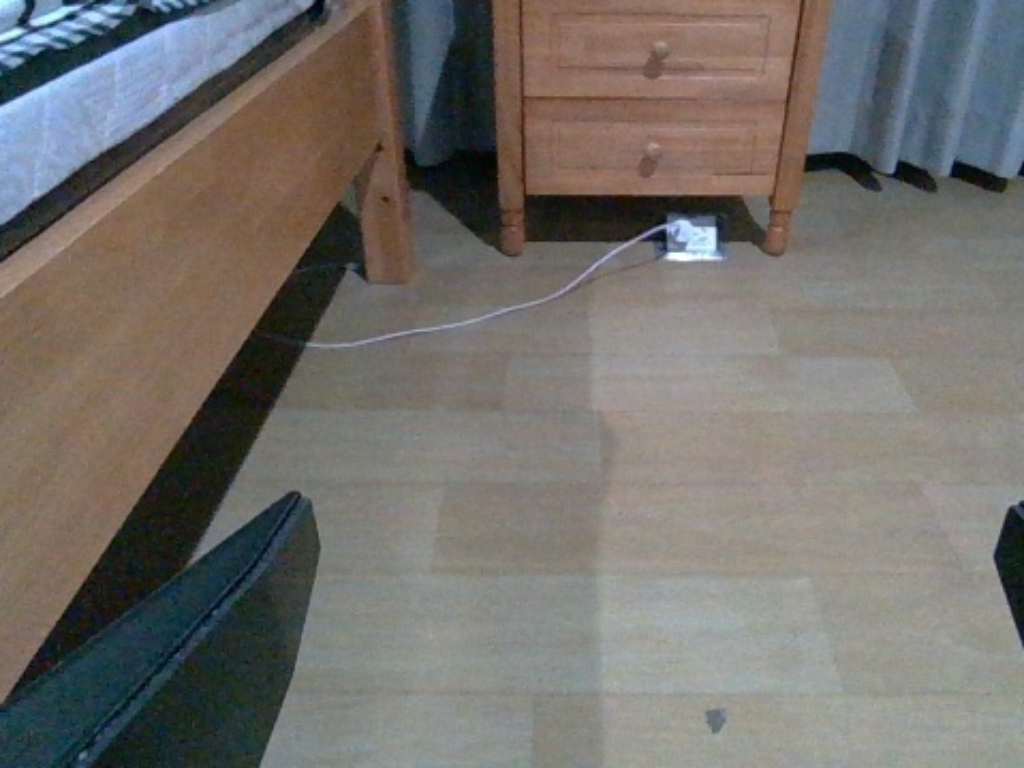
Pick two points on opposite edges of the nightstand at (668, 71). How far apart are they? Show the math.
True size ≈ 44.1 cm
Opposite edges: (497, 71), (817, 71)
Apparent size = 817 - 497 = 320 px
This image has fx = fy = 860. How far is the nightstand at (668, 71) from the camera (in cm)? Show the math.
Depth = focal length * true size / apparent size = 860 * 44.1 / 320 = 118.5 cm
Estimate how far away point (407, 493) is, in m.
0.87
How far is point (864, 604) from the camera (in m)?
0.75
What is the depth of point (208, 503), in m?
0.85
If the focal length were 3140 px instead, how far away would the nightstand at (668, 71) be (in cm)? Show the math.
Depth = focal length * true size / apparent size = 3140 * 44.1 / 320 = 432.7 cm
